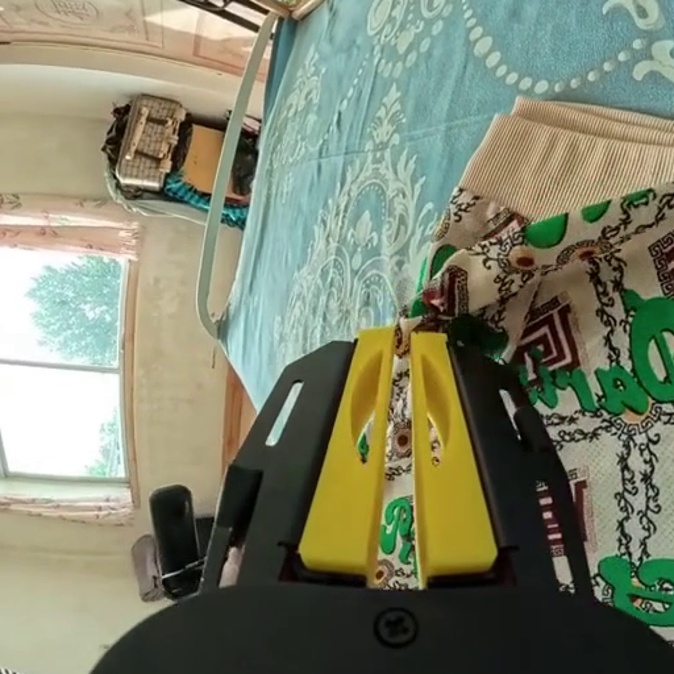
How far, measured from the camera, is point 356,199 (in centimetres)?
49.5

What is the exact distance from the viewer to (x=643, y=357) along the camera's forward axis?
14.8 cm

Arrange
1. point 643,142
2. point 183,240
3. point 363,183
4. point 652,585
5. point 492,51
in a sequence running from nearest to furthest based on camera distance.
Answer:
point 652,585 → point 643,142 → point 492,51 → point 363,183 → point 183,240

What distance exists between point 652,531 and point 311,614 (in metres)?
0.20

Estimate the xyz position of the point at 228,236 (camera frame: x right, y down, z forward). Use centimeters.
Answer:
(-103.7, -93.4, 335.4)

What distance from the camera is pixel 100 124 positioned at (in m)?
2.65

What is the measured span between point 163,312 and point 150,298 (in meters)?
0.19

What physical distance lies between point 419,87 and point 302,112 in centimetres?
49.1

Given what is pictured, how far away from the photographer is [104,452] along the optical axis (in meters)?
3.70

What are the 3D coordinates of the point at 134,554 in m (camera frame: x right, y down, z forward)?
(-2.489, 2.509, 3.623)

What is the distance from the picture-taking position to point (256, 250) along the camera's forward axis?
3.206ft

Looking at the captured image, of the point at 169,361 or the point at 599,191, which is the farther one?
the point at 169,361

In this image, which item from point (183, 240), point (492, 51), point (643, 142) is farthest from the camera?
point (183, 240)

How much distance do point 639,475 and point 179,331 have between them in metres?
3.80

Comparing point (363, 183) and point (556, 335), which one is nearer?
point (556, 335)

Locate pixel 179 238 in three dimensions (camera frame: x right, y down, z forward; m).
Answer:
(-1.480, -0.896, 3.244)

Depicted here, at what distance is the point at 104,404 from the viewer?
3.61 meters

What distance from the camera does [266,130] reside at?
1026mm

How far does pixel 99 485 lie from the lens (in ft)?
12.09

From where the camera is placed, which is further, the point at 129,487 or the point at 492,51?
the point at 129,487

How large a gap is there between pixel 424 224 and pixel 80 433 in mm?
4552

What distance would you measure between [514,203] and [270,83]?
42.81 inches

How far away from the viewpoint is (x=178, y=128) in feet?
7.49
